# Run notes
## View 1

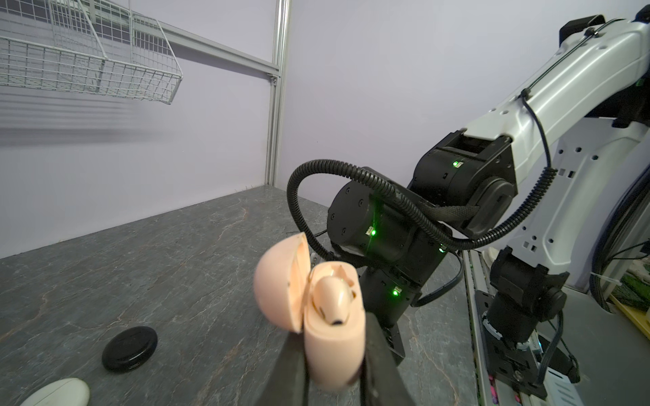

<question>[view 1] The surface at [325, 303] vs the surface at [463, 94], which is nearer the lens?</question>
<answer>the surface at [325, 303]</answer>
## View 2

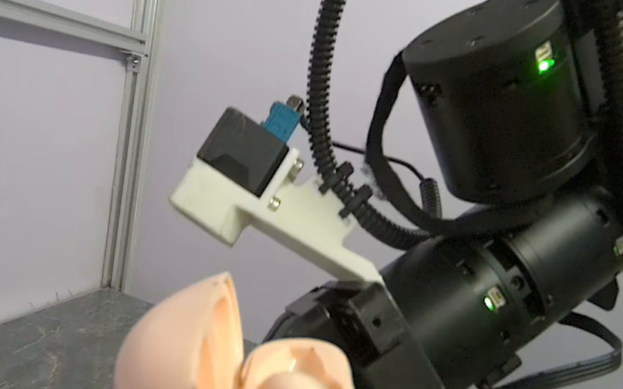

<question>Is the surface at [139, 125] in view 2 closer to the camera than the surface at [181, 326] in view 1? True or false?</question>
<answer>false</answer>
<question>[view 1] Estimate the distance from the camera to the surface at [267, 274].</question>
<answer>approximately 2.9 inches</answer>
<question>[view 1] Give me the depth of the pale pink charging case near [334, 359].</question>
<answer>approximately 2.6 inches</answer>
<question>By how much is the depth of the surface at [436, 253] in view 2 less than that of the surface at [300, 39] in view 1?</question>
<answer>21.9 inches</answer>
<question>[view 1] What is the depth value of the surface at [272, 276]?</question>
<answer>approximately 2.9 inches</answer>
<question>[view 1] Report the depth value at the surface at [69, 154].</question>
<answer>approximately 16.9 inches</answer>
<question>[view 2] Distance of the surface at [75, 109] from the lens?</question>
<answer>approximately 30.3 inches</answer>
